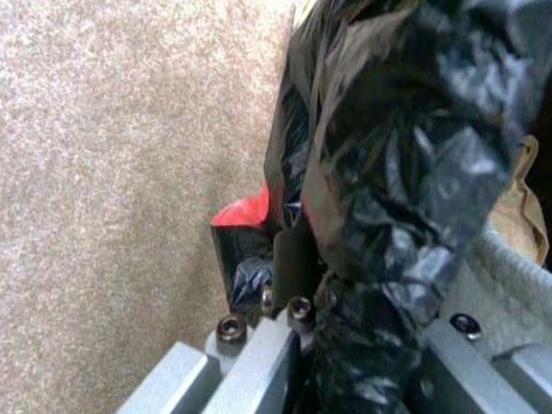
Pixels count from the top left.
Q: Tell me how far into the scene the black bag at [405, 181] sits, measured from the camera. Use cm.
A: 5.9 centimetres.
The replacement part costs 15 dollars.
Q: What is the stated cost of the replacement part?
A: The replacement part costs 15 dollars.
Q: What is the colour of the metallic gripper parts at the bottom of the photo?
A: Silver-grey
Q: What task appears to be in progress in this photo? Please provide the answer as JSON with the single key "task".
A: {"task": "handling a plastic bag with a gripper"}
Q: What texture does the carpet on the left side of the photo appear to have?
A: Fine, speckled texture
